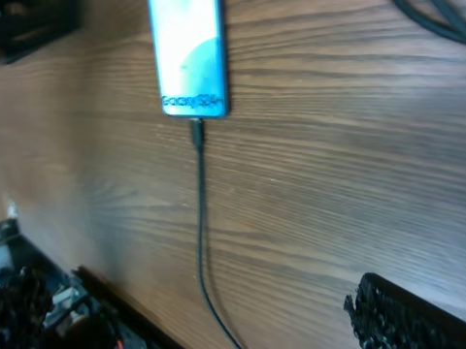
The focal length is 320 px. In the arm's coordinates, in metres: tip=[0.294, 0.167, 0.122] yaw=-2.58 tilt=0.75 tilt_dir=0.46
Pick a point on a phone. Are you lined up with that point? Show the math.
Phone: at (185, 19)
Where the gripper would land if lowered straight down: (358, 175)
Error right in the image ≈ -0.135 m
Error up in the image ≈ 0.091 m
Image right, in the arm's axes = (cos(yaw), sin(yaw)) = (cos(-2.58), sin(-2.58)) = (-0.846, -0.533)
Image up, in the arm's axes = (-sin(yaw), cos(yaw)) = (0.533, -0.846)
Move = error right * image right + error up * image up = -0.135 * (-0.846, -0.533) + 0.091 * (0.533, -0.846) = (0.163, -0.005) m
Goal = tip + move = (0.294, 0.167) + (0.163, -0.005) = (0.457, 0.162) m
Length of the move = sqrt(0.163^2 + (-0.005)^2) = 0.163 m
Lined up (within 0.02 m)? 0.163 >= 0.02, so no
